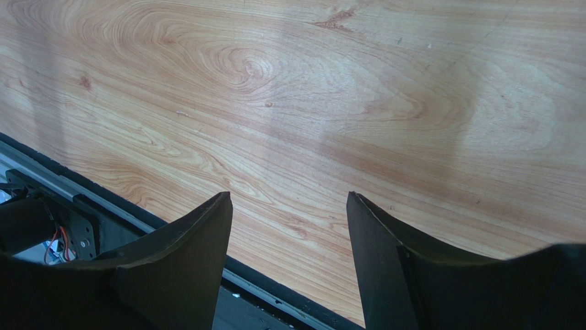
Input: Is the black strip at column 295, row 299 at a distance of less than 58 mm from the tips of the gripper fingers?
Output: nope
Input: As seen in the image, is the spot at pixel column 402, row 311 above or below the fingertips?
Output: below
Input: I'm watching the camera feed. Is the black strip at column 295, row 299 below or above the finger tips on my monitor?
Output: below
